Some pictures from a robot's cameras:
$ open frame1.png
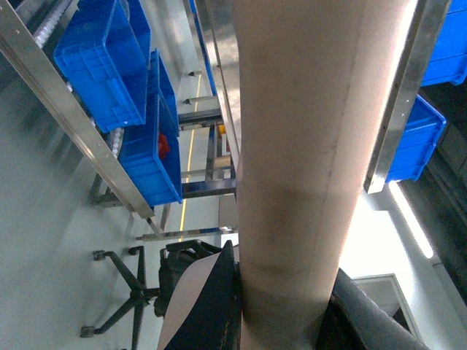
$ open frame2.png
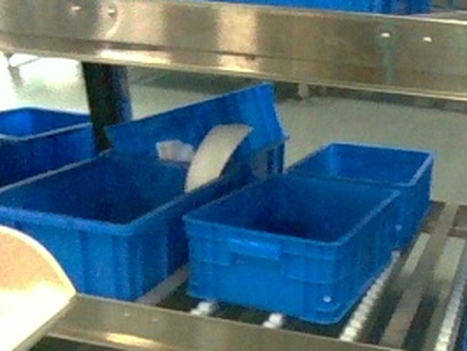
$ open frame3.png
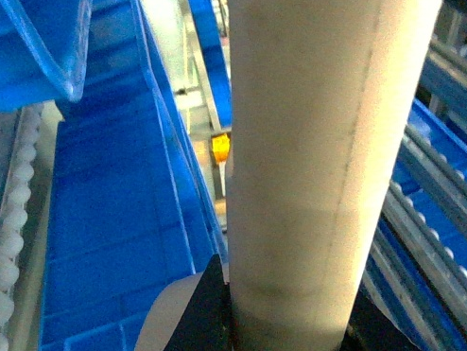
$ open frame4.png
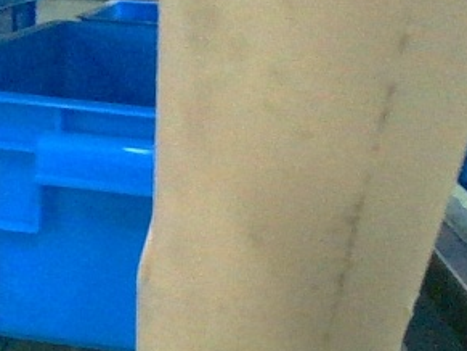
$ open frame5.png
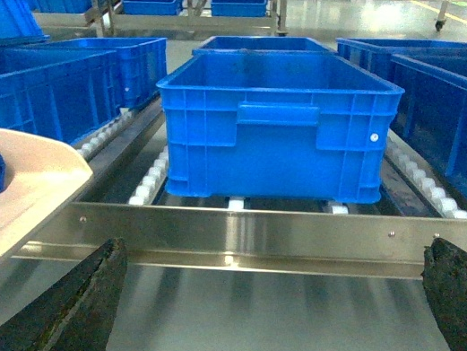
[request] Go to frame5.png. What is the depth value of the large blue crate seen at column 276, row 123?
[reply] Somewhere near 46.5 cm.
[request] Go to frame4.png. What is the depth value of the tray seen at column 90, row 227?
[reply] That's 37.1 cm.
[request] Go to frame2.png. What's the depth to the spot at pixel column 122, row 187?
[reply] Its depth is about 185.9 cm.
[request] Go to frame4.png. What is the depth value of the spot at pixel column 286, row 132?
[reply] The spot at pixel column 286, row 132 sits about 5.8 cm away.
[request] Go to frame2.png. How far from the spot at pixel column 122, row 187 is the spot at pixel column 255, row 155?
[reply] Somewhere around 34.3 cm.
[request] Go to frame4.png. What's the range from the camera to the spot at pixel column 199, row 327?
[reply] Somewhere near 5.9 cm.
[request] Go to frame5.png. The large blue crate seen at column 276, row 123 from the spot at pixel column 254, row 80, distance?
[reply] Just about 44.9 cm.
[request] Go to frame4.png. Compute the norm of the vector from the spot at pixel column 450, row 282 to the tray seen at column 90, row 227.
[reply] Straight line: 32.0 cm.
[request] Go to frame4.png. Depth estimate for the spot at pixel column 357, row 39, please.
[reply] I'd say 5.7 cm.
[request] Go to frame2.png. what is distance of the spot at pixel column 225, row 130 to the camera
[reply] It's roughly 172.5 cm from the lens.
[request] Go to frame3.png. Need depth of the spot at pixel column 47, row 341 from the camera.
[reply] About 36.2 cm.
